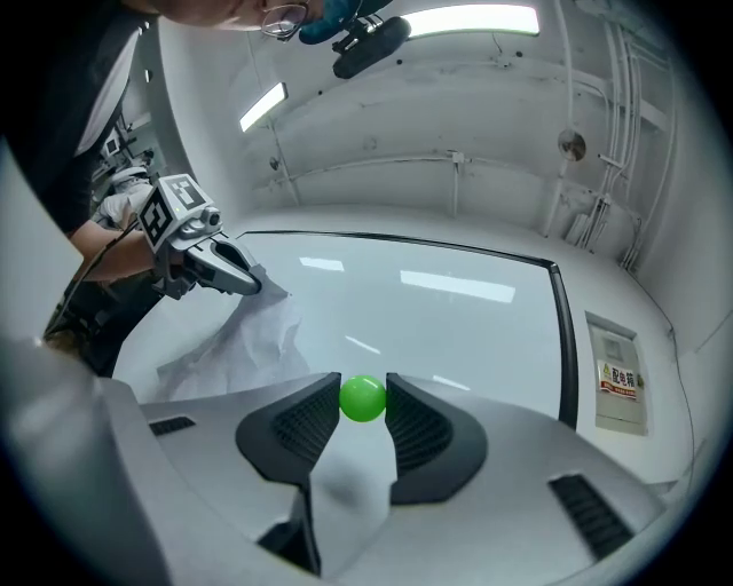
What depth would a depth sensor at the camera report for the spot at (x=312, y=198)? Report lengths in cm. Leave out the unit.
Answer: 215.3
Along the viewing direction, how far away is the spot at (x=243, y=167)? Report lengths in cm. Leave out the unit.
Answer: 228.9
How far from the spot at (x=439, y=205) is the spot at (x=479, y=362)? Report lengths in cm. Leave out the unit.
Answer: 166.8
